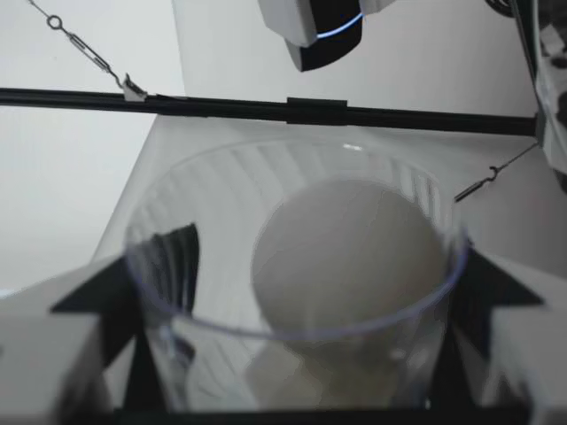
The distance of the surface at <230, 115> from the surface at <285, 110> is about 76 mm.
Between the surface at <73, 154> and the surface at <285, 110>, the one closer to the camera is the surface at <285, 110>.
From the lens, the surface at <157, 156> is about 737 mm away.
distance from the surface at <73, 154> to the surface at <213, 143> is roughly 290 mm
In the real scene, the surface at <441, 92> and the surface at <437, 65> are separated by 41 mm, point to point.
